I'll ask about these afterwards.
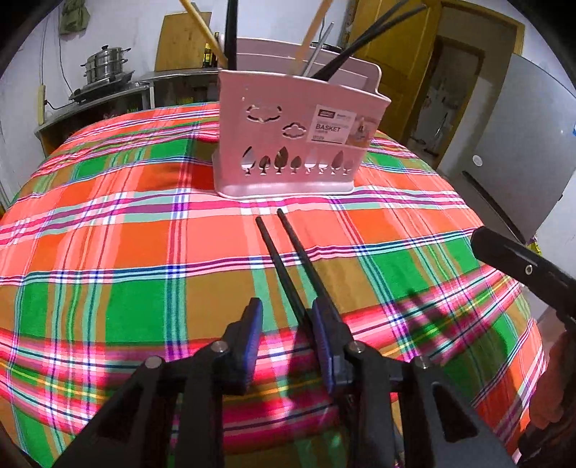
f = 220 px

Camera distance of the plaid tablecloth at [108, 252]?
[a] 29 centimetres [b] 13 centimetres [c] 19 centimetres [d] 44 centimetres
b
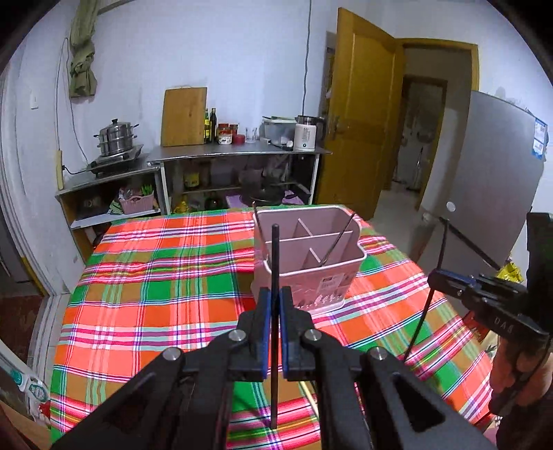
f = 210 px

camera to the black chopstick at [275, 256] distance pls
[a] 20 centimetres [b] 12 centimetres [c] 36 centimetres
b
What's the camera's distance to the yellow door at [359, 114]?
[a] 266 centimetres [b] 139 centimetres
b
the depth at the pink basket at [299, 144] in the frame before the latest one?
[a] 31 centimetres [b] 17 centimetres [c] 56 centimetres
b
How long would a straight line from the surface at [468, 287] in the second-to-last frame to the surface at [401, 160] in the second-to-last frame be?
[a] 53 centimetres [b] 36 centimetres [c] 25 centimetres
c
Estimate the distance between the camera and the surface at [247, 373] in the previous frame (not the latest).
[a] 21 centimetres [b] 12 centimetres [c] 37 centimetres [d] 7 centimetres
d
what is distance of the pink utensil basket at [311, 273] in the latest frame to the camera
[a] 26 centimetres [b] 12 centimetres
a
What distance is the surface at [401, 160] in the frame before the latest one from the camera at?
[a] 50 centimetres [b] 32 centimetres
b
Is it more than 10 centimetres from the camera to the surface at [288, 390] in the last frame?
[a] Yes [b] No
a
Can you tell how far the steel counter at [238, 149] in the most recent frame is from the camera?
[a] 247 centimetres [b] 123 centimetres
b
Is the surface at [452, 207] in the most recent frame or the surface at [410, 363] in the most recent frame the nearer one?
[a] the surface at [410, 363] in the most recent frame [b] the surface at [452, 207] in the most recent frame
a
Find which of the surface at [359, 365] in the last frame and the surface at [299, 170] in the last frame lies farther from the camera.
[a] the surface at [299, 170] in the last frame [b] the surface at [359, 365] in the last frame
a
